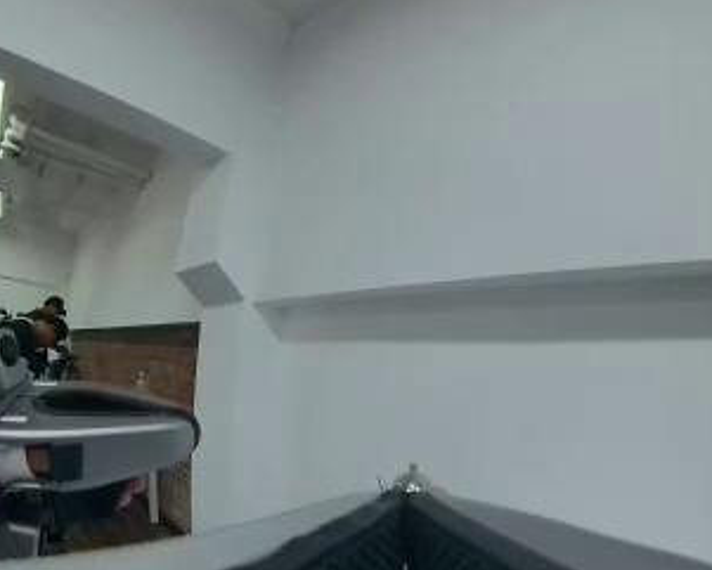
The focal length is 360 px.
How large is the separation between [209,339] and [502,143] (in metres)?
1.366

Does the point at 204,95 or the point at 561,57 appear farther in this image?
the point at 204,95

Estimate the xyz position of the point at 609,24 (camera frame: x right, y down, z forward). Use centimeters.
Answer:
(65.3, -73.2, 72.4)

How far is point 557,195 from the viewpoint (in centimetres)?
73.6

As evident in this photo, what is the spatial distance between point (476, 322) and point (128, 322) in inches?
109.71

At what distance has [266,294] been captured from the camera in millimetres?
1350

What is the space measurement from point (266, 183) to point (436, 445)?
1.252 meters

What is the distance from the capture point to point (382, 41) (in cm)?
128.8

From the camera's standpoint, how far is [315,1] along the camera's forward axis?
1681 millimetres

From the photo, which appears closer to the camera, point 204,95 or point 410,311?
point 410,311

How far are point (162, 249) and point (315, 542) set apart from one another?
277.7cm

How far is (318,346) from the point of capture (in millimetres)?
1328

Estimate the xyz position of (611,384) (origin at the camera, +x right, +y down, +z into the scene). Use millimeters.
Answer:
(592, 225, 687)

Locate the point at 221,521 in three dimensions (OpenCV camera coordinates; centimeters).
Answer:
(-57.2, 93.7, 124.8)

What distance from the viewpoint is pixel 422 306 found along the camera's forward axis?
1071 millimetres

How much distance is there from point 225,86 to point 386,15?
2.469 feet

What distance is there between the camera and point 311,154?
137.4 cm

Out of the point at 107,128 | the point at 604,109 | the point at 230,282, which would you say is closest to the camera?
the point at 604,109

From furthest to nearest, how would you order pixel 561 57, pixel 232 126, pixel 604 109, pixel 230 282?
pixel 232 126 → pixel 230 282 → pixel 561 57 → pixel 604 109

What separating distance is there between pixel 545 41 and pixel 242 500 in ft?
6.129

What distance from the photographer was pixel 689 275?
59.5 centimetres

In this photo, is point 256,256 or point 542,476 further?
point 256,256

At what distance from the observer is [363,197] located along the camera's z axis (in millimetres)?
1132
